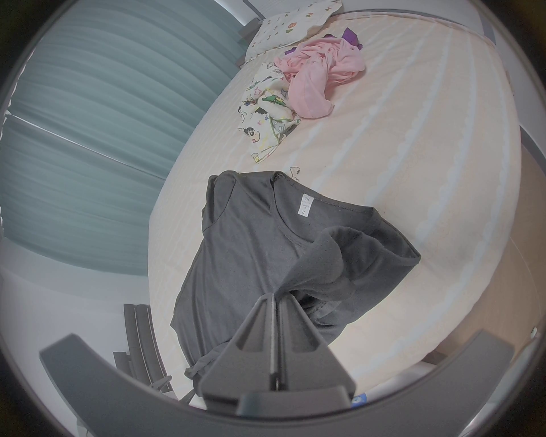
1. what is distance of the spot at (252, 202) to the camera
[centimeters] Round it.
Looks like 29 cm.
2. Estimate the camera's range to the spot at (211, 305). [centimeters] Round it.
I'd estimate 29 cm.
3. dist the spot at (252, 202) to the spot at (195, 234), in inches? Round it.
About 10 in.
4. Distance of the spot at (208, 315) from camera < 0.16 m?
no
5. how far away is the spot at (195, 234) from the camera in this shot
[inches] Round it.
About 16 in.
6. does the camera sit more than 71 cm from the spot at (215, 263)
no
